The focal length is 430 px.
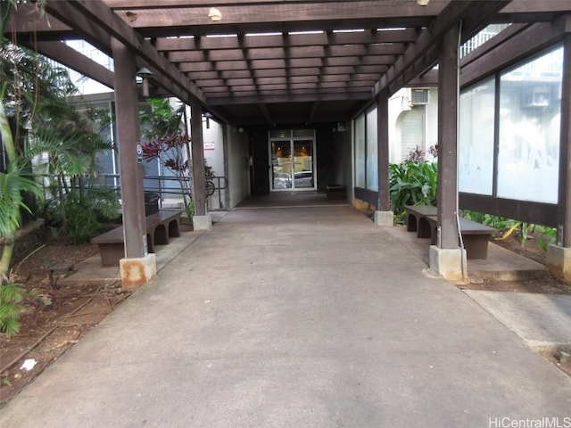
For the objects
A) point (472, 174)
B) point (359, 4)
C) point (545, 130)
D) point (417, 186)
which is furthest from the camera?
point (417, 186)

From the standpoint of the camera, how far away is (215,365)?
10.2 feet

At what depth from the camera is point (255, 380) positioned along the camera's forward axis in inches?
113

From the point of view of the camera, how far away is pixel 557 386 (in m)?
2.70

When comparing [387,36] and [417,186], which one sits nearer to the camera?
[387,36]

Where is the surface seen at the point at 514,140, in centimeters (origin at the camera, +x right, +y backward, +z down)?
(323, -602, -104)

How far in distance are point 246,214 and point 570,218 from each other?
7.82 meters

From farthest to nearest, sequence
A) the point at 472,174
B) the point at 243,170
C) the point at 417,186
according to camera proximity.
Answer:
1. the point at 243,170
2. the point at 417,186
3. the point at 472,174

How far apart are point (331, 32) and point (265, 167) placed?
13.2 meters

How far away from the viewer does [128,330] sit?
380 cm

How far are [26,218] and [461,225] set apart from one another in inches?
273

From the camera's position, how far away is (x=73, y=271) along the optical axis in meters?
5.75

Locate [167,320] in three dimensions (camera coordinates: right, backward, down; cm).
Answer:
(-111, -400, 100)

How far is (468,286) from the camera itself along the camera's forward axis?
4.82m

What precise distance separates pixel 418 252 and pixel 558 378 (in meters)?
3.51

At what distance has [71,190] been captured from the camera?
7.72m

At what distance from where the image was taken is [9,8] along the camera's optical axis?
161 inches

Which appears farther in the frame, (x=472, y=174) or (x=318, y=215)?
(x=318, y=215)

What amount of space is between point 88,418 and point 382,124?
764 centimetres

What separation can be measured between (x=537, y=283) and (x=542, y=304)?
911mm

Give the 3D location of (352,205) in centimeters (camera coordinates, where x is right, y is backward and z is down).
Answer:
(198, -1254, -25)

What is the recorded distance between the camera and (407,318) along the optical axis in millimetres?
3854
